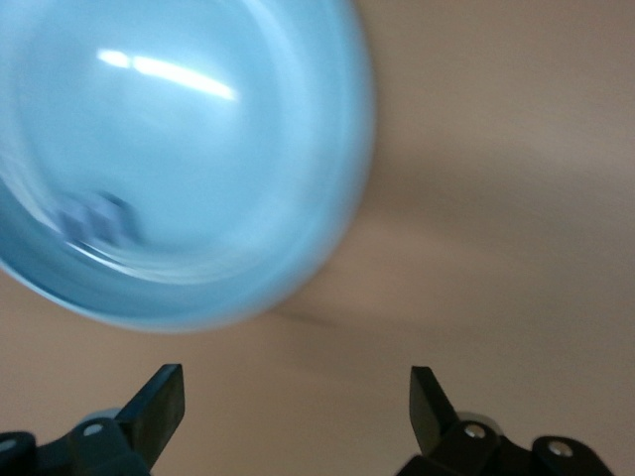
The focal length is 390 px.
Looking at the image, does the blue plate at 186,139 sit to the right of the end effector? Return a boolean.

false

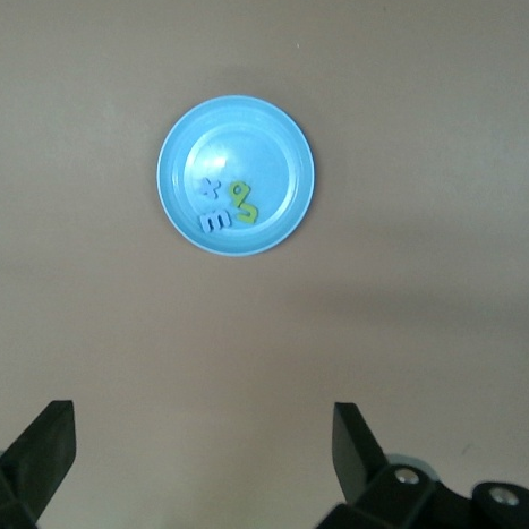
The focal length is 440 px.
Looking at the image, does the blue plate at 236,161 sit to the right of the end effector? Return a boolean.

true

